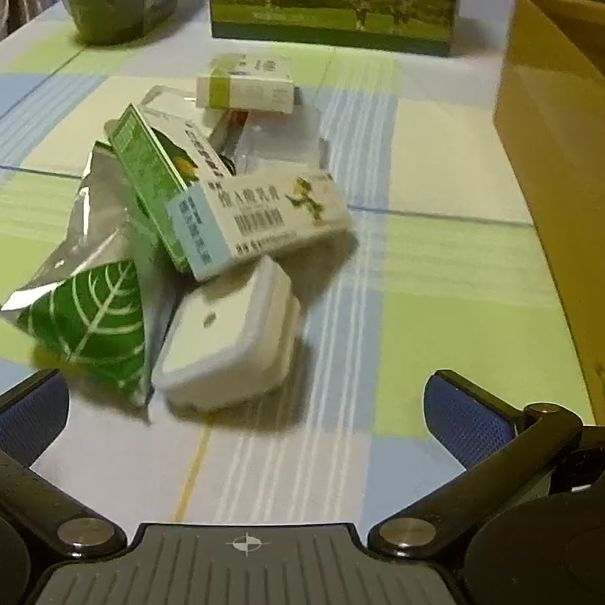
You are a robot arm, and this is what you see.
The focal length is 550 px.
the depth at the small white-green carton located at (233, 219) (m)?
approximately 0.248 meters
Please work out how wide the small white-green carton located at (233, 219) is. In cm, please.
approximately 4.3 centimeters
